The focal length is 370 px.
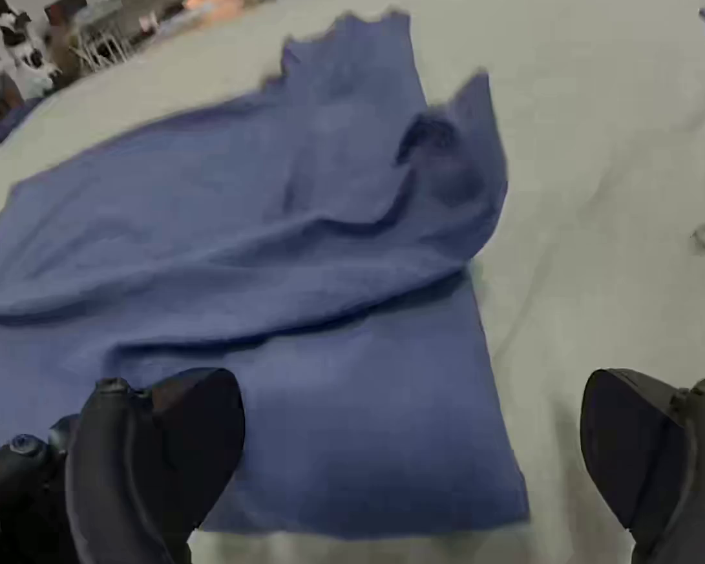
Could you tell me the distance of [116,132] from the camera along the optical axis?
39.1cm

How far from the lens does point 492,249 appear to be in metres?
0.161

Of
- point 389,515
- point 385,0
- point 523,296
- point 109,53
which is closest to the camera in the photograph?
point 389,515

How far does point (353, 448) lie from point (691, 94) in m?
0.331

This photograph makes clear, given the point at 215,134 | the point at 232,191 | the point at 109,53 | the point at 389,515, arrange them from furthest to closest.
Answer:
the point at 109,53
the point at 215,134
the point at 232,191
the point at 389,515

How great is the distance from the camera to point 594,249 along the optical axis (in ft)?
0.471

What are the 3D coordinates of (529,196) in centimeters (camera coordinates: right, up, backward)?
(9.1, 4.2, -17.1)

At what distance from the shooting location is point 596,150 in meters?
0.174

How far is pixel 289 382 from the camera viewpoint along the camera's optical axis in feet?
0.487

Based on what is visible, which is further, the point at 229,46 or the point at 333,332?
the point at 229,46

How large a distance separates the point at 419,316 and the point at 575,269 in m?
0.073

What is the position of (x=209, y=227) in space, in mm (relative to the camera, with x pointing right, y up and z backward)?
(-88, 30, -215)

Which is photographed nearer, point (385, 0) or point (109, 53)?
point (385, 0)

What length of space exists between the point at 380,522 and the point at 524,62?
0.325 meters

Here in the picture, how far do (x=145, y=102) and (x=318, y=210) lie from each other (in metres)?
0.412

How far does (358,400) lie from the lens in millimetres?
137

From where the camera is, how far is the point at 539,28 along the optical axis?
0.922 ft

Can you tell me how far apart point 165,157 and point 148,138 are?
2.12 inches

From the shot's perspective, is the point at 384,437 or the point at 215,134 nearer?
the point at 384,437

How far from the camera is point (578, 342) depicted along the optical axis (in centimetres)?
12.6

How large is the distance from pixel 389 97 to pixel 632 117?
0.572 feet

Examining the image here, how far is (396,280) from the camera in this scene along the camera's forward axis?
181 mm

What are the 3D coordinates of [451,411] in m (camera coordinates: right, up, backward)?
(0.033, -0.047, -0.125)
